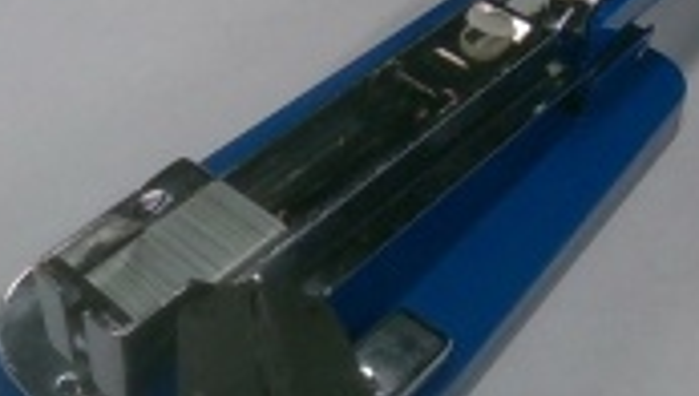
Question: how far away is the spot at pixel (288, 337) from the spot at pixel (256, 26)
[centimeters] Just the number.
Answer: 12.1

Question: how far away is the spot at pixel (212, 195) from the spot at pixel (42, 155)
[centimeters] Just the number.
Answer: 6.4

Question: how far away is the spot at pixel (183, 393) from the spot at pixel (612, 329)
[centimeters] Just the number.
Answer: 9.3

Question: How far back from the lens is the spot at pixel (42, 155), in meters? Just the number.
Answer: 0.163

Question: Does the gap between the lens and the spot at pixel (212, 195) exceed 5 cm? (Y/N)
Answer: Y

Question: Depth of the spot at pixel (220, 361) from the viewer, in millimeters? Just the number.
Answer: 81

